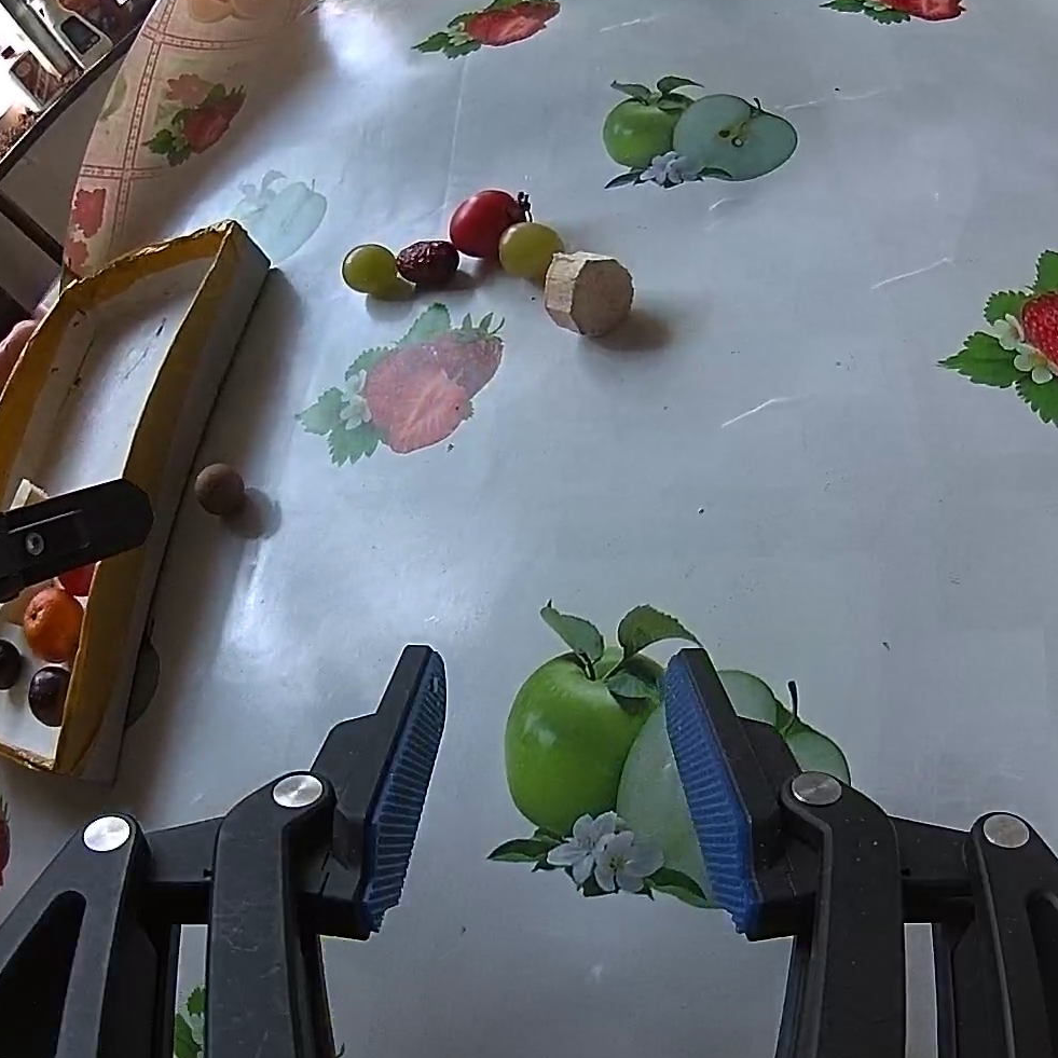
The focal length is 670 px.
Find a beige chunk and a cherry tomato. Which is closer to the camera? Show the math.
Beige chunk: pixel (589, 293), depth ≈ 22.6 cm
Cherry tomato: pixel (488, 216), depth ≈ 26.1 cm
Depths: 22.6 < 26.1
Answer: beige chunk
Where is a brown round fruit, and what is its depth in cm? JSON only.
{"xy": [427, 264], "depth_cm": 27.3}
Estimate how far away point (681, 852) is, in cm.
14.3
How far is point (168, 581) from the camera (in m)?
0.257
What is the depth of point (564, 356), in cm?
24.0
